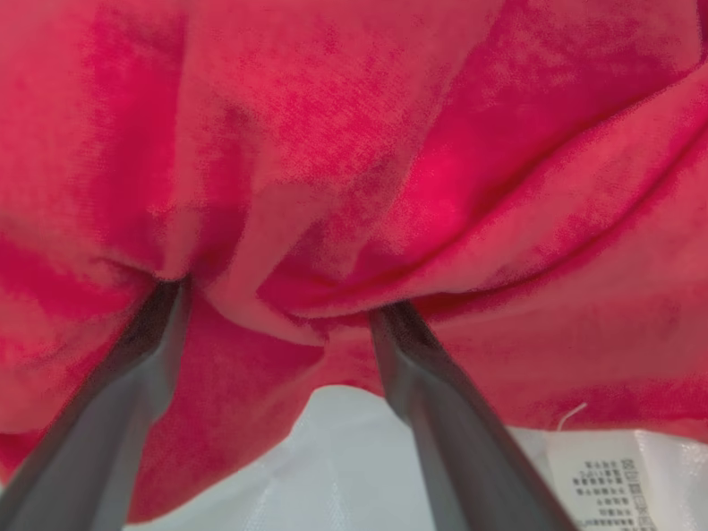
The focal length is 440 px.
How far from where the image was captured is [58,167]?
0.194ft

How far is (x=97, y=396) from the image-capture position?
0.212ft

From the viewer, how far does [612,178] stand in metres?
0.091

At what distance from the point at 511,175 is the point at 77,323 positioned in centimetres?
8.6

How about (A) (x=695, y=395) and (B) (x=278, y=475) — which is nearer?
(A) (x=695, y=395)

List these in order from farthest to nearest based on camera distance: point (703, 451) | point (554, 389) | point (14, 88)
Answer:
point (703, 451), point (554, 389), point (14, 88)

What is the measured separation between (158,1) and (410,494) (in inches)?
7.14

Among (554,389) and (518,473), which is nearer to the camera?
(518,473)

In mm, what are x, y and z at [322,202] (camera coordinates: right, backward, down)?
(-5, -70, -10)

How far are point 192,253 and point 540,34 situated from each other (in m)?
0.073

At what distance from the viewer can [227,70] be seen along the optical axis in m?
0.058

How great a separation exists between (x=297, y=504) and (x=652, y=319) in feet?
0.433

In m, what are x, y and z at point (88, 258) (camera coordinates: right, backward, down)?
(-0.045, -0.068, -0.001)

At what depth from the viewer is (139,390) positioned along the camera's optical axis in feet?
0.228

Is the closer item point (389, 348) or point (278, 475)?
point (389, 348)

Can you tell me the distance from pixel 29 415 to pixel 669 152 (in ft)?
0.440

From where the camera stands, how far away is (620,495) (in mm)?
157

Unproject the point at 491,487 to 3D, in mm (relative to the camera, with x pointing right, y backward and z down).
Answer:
(19, -64, 30)

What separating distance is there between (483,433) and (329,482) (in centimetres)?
12.1

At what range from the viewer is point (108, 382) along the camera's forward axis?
2.64 inches

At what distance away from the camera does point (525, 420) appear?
0.481 feet

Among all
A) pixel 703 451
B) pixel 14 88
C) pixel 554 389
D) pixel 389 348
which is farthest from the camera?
pixel 703 451

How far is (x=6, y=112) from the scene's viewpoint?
0.055m
